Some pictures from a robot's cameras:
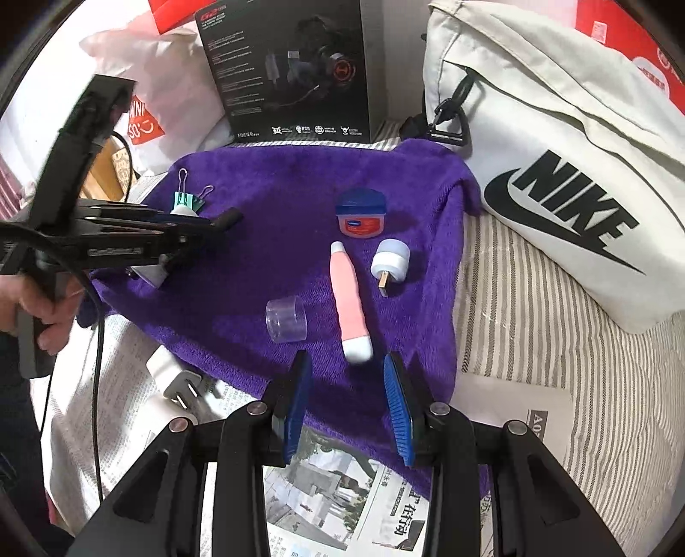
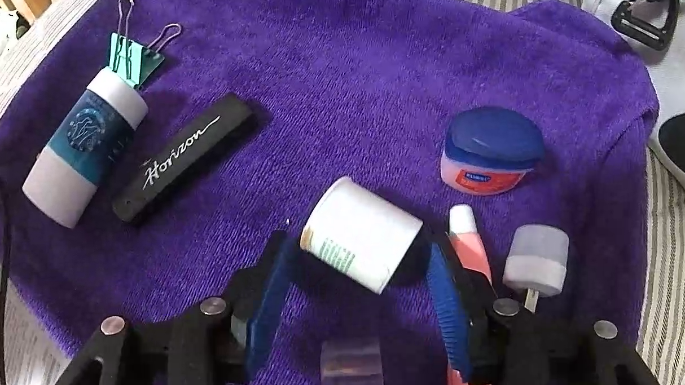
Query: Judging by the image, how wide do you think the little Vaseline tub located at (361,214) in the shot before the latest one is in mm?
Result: 35
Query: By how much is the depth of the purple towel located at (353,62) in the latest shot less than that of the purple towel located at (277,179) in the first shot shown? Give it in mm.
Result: 75
